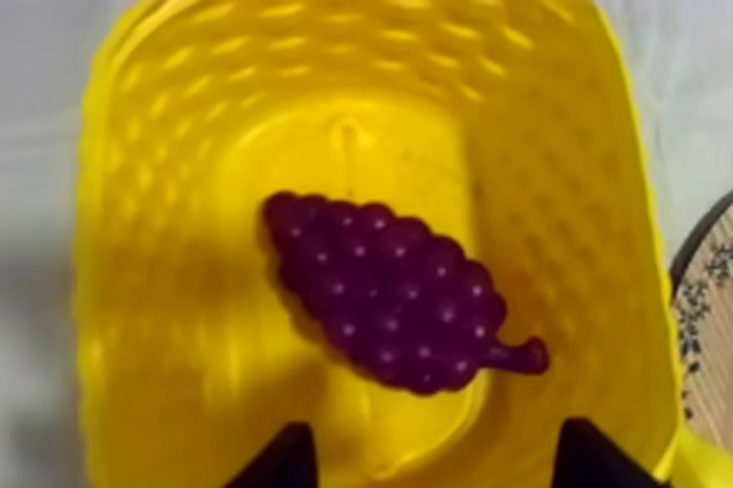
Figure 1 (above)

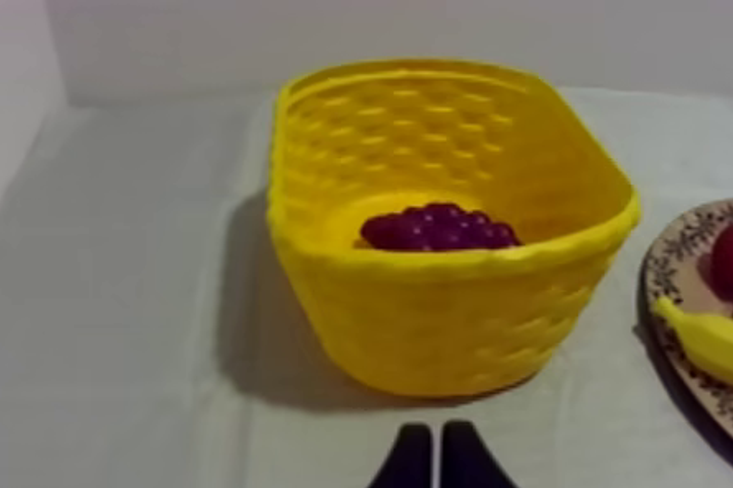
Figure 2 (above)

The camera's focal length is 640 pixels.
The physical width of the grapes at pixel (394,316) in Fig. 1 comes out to 66 mm.
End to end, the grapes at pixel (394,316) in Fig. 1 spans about 117 mm.
